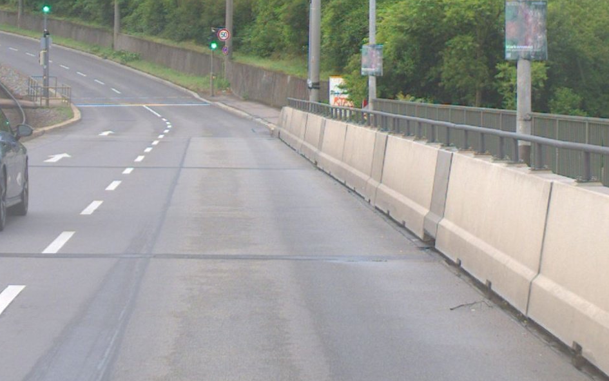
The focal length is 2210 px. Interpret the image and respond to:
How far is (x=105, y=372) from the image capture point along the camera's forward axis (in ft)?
39.4

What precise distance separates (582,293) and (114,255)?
7308 mm

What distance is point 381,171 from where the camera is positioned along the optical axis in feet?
102

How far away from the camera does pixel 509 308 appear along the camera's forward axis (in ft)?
51.5

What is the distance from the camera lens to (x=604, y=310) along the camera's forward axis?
12656 millimetres

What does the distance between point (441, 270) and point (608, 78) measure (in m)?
53.7

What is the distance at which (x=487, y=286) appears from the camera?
58.5ft

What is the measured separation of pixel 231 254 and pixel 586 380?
8.36 meters

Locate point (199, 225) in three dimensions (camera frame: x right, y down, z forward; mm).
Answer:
(-1167, 384, 24474)

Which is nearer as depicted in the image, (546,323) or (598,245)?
(598,245)

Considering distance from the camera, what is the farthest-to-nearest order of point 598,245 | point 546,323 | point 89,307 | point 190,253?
1. point 190,253
2. point 89,307
3. point 546,323
4. point 598,245

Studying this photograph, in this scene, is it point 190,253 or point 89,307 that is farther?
point 190,253

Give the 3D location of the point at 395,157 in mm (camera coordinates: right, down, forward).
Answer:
(1185, -430, 28846)

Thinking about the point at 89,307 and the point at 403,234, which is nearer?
the point at 89,307

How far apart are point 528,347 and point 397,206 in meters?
14.0

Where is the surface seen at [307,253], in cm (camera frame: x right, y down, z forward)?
(3, 58, 2044)

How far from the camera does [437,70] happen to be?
6931 cm

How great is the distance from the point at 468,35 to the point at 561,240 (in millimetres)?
54902

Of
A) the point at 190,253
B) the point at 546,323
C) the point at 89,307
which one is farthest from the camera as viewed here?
the point at 190,253

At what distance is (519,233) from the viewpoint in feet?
53.6

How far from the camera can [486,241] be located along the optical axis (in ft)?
59.7

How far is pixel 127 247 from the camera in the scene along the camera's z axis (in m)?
20.7

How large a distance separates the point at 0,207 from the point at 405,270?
4355 mm
